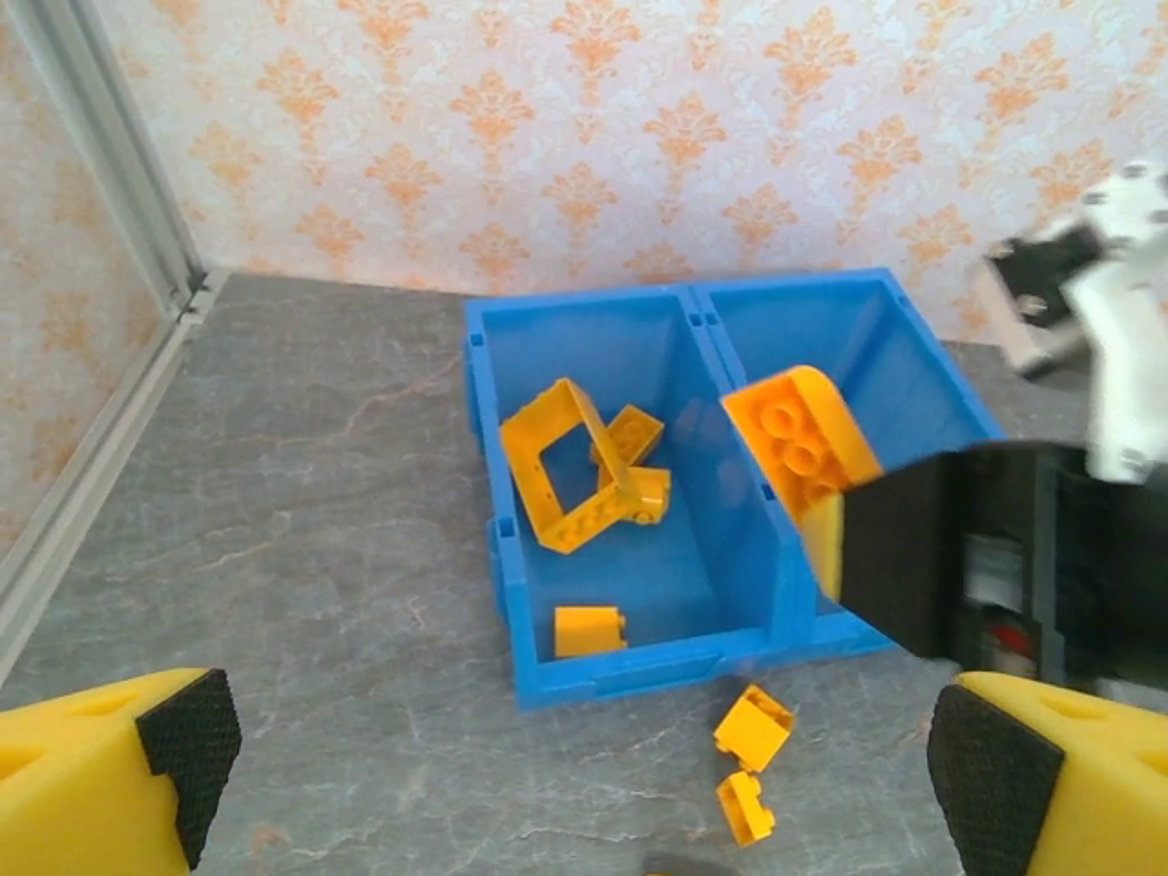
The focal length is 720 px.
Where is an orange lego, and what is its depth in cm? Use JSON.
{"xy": [792, 418], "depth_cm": 25.0}
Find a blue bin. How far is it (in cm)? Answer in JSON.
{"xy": [716, 594], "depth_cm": 46.1}
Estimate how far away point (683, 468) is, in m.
0.505
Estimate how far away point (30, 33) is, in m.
0.472
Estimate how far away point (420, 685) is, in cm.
42.2
